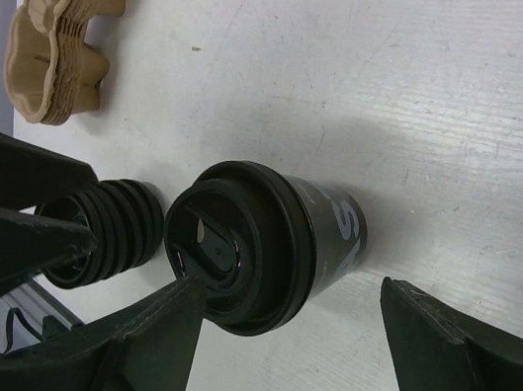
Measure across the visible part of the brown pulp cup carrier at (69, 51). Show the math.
Real size ~ 9.8 cm
Edge pixels: (8, 42), (104, 57)
Apparent size = sqrt((104 - 8)**2 + (57 - 42)**2) = 97 px
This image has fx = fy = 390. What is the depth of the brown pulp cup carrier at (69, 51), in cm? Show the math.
Depth = focal length * real size / apparent size = 390 * 9.8 / 97 = 39.4 cm
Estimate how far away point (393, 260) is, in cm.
25.2
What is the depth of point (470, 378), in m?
0.07
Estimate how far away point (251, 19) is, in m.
0.31
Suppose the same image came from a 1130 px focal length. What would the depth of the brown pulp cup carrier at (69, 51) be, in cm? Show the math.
Depth = focal length * real size / apparent size = 1130 * 9.8 / 97 = 114.2 cm
